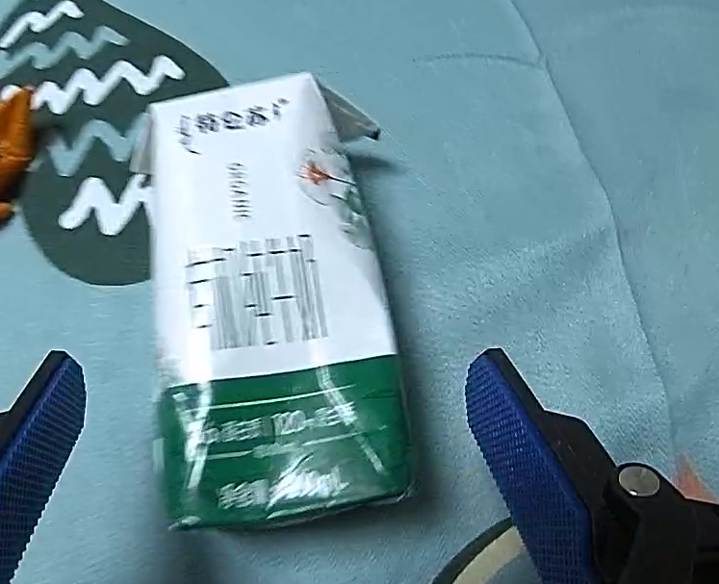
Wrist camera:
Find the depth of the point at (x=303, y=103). Approximately 13.7 cm.
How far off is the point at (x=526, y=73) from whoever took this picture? Approximately 19.5 cm.
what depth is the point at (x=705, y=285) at Approximately 16.6 cm.
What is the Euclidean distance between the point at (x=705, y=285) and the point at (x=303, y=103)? Approximately 13.5 cm.
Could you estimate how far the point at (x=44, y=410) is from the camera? Approximately 9.1 cm.
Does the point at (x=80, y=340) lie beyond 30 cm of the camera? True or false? False.
